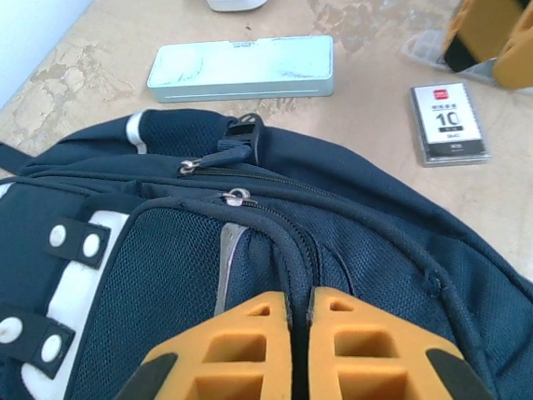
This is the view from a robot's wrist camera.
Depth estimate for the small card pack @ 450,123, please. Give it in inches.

~12.8 inches

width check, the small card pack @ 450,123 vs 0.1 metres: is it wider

no

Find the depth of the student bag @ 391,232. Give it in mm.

~124 millimetres

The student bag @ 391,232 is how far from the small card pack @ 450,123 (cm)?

~23.8 centimetres

